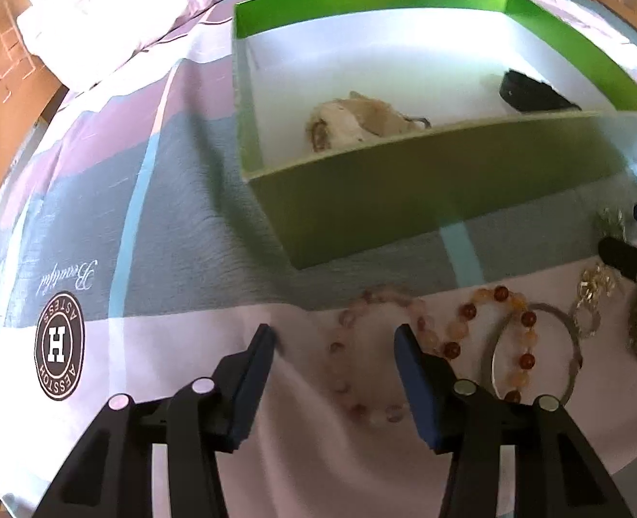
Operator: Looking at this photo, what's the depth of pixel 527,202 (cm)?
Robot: As far as I can tell, pixel 527,202 is 13.8 cm from the camera.
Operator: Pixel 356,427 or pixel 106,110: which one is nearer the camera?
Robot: Depth-wise, of pixel 356,427 and pixel 106,110, the nearer is pixel 356,427.
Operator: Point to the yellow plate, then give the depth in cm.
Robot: I don't see any yellow plate in this image.
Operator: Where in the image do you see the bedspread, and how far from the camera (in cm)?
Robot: 178,199, 17.1 cm
